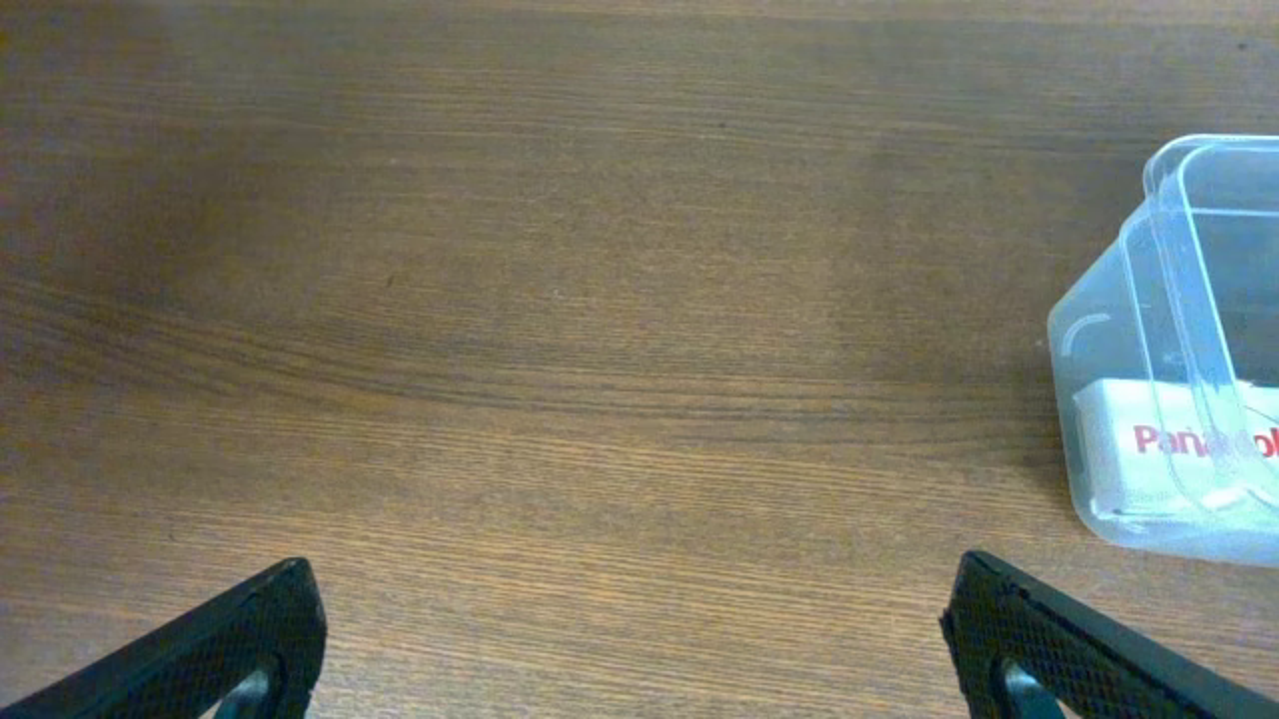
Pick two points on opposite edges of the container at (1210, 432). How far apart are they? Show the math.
Actual size ≈ 15.9 cm
Opposite edges: (1164, 148), (1164, 552)
Size in the image = 552 − 148 = 404 px
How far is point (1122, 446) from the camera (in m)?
0.250
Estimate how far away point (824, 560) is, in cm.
27.2
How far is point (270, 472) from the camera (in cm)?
30.5
